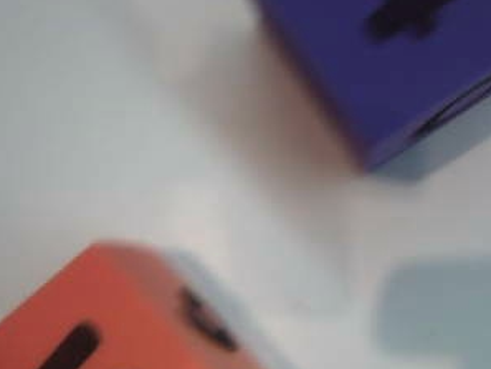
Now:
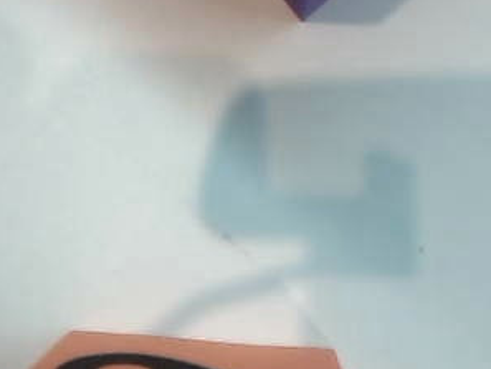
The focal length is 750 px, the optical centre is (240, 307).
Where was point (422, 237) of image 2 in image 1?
[427, 322]
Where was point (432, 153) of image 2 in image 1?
[441, 267]
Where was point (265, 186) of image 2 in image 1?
[325, 272]
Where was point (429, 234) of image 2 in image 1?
[432, 321]
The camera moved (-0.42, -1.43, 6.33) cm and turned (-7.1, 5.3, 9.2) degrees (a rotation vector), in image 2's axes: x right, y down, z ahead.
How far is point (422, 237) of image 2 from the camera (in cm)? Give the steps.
Match in image 1: (427, 322)
Lens distortion: small
With the camera's turn undone = (427, 322) rotated by (7.1, -5.3, -9.2) degrees = (349, 205)
Disparity in x = 349 - 422 = -73 px
Pixels from centre = 349 - 240 = 109 px
Depth = (focal length * move right - pixels from centre * move ahead) / disparity = (750 * (-0.42) - 109 * 6.33) / (-73) = (-315 - 689.97) / (-73) = -1004.97 / (-73) = 13.8 cm
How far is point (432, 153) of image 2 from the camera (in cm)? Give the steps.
Match in image 1: (441, 267)
Lens distortion: small
With the camera's turn undone = (441, 267) rotated by (7.1, -5.3, -9.2) degrees = (355, 149)
Disparity in x = 355 - 432 = -77 px
Pixels from centre = 355 - 240 = 115 px
Depth = (focal length * move right - pixels from centre * move ahead) / disparity = (750 * (-0.42) - 115 * 6.33) / (-77) = (-315 - 727.95) / (-77) = -1042.95 / (-77) = 13.5 cm
